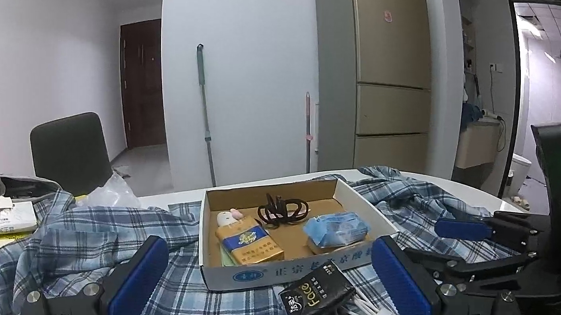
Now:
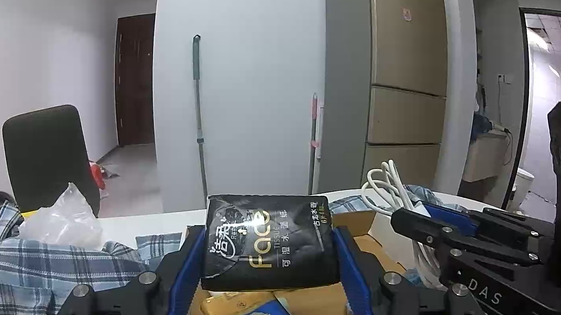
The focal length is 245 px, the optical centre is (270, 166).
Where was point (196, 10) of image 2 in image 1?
[198, 22]
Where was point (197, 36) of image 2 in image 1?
[200, 45]
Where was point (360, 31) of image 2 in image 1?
[345, 34]
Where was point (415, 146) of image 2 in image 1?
[402, 136]
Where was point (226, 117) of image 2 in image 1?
[230, 117]
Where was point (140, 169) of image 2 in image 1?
[150, 169]
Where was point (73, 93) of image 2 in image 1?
[82, 100]
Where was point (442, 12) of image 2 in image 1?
[424, 10]
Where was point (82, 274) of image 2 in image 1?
[136, 223]
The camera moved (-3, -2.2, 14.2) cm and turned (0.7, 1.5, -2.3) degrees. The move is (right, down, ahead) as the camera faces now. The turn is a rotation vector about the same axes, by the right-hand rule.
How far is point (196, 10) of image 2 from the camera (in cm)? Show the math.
In image 1: (198, 22)
Lens distortion: too large to triangulate
Depth ≈ 105.2 cm
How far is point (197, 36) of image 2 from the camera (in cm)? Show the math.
In image 1: (200, 45)
Lens distortion: too large to triangulate
Depth ≈ 108.8 cm
